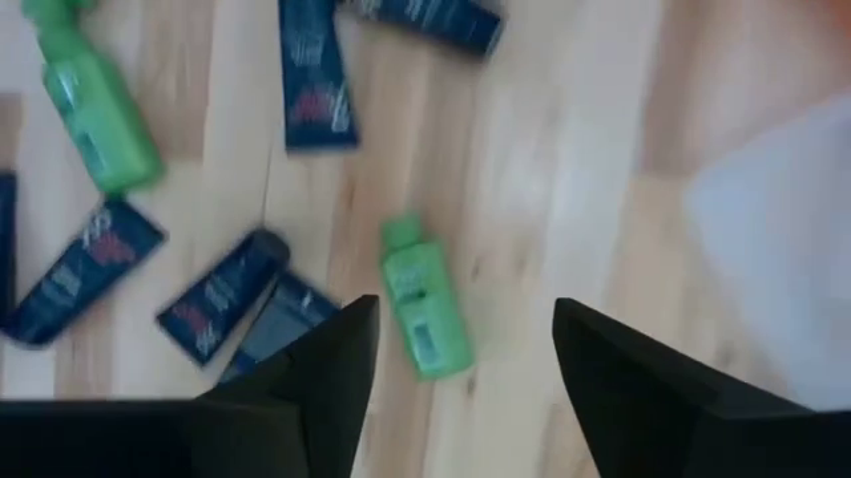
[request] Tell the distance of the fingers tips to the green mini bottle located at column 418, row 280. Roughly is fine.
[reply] 14 centimeters from the fingertips.
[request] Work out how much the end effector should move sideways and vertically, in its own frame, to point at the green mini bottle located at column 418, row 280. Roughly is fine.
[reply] Move 2 centimeters to the left and 5 centimeters down.
